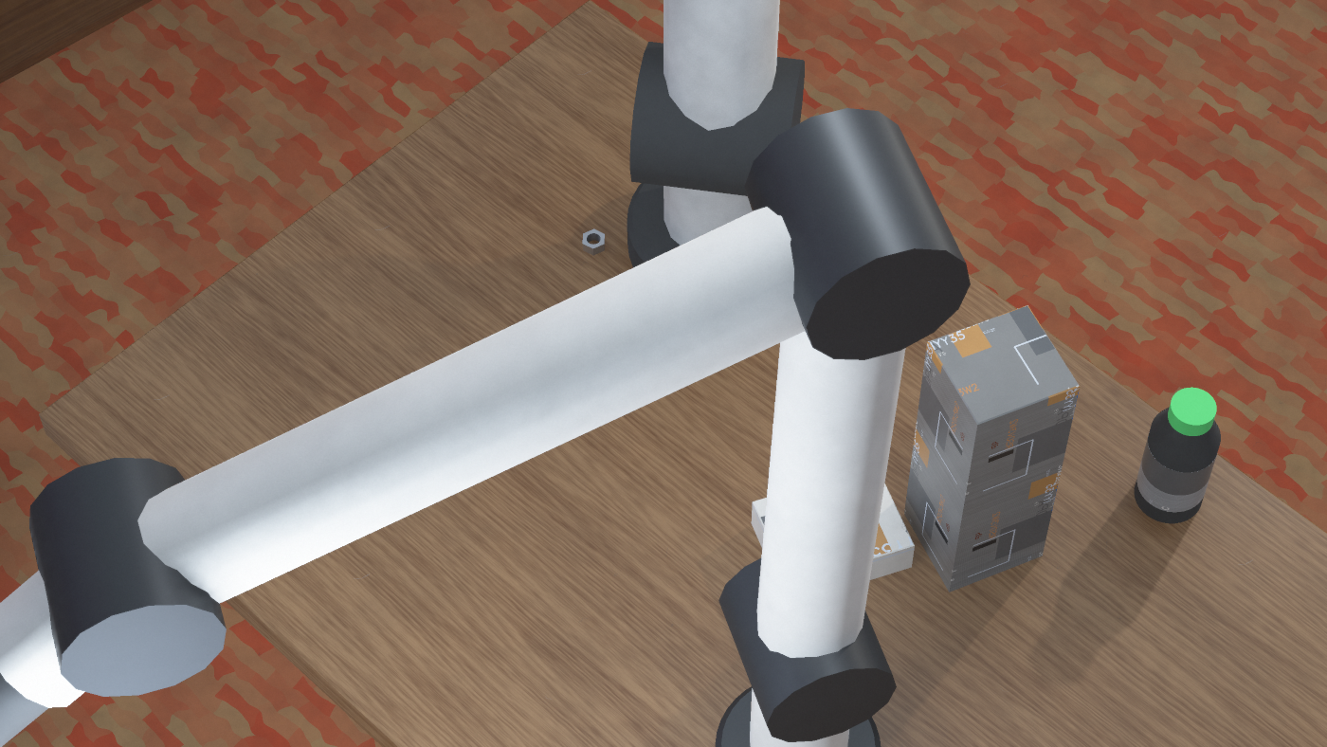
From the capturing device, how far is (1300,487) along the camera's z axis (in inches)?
104.43

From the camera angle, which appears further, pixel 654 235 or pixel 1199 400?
pixel 654 235

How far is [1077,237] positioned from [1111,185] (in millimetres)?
86

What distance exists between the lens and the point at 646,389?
121.1 cm

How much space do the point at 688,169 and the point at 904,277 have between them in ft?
1.993

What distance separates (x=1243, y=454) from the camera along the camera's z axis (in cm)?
267.6

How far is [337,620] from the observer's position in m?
1.733

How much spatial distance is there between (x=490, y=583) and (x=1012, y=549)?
0.352 m

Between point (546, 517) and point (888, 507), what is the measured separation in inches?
9.25

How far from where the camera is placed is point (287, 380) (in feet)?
6.054

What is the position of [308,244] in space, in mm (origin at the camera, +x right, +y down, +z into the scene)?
(-263, -96, 1916)

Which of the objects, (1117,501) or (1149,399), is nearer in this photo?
(1117,501)

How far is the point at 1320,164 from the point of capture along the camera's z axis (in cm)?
289.7

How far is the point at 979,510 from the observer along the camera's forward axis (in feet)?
5.466

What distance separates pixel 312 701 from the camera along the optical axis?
99.14 inches

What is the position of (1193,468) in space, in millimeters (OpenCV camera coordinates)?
(352, 63, 1717)
